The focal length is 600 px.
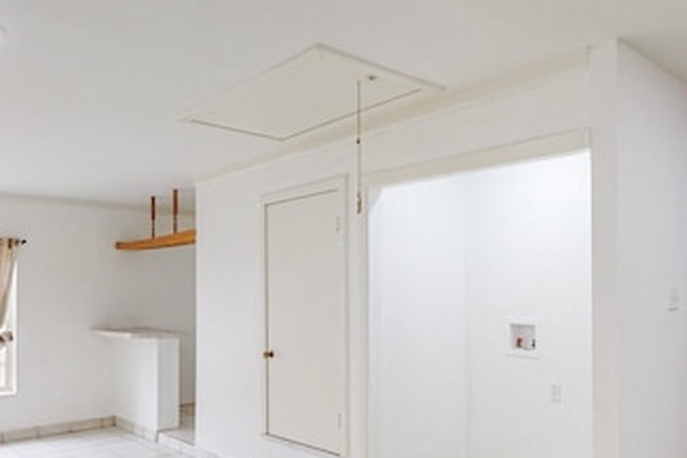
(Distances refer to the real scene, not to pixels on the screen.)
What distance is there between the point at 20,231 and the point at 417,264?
465 centimetres

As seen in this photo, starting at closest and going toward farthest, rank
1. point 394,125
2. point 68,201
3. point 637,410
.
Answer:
point 637,410 → point 394,125 → point 68,201

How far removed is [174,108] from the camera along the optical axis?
3732 millimetres

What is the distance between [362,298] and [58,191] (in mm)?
4022

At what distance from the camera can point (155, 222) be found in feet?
24.7

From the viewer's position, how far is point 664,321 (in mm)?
2604

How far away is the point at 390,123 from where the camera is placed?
370 centimetres

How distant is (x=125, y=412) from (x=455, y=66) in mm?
5760

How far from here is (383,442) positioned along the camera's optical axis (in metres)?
3.81

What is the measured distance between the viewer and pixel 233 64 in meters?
2.99

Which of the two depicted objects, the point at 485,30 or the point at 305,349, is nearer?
the point at 485,30

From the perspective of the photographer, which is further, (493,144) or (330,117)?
(330,117)

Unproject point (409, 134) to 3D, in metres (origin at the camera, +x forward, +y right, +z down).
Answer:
(3.58, 0.40, -0.55)

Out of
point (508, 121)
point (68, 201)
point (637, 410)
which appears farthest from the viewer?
point (68, 201)

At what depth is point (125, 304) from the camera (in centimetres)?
754

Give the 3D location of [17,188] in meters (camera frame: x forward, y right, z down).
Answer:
(6.57, -2.97, -0.33)

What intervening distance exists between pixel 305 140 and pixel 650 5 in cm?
255

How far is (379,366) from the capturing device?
3827 millimetres

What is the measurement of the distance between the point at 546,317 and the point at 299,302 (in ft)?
5.67

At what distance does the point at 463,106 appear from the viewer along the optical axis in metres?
3.21

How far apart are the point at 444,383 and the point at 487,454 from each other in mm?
608

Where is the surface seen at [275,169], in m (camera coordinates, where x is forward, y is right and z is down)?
(4.76, -0.46, -0.42)
